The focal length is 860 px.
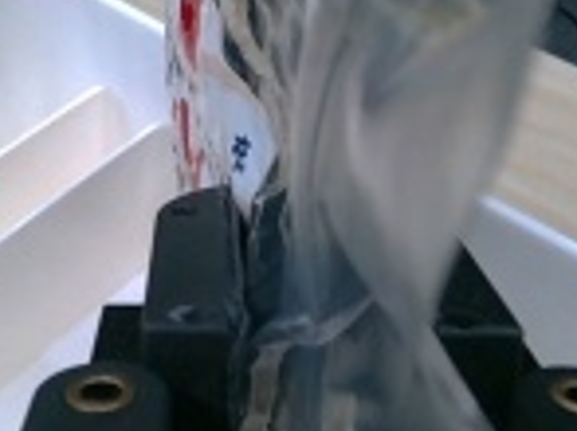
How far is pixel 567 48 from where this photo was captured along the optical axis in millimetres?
1448

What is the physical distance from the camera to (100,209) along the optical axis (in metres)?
0.270

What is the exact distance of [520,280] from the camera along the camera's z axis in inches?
8.56

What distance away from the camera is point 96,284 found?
0.952 ft

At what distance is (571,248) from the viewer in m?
0.203

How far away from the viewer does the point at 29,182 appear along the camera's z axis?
0.267 metres

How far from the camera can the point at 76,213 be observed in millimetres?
262

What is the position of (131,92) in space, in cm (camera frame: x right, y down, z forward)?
(-5.2, -4.0, 27.5)

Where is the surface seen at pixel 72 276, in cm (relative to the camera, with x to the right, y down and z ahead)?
(-7.2, 2.0, 27.7)

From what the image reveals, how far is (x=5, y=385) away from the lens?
27.9 cm

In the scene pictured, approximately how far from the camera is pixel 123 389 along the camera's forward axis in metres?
0.071

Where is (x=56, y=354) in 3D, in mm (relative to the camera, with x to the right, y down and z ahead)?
(-80, 48, 287)
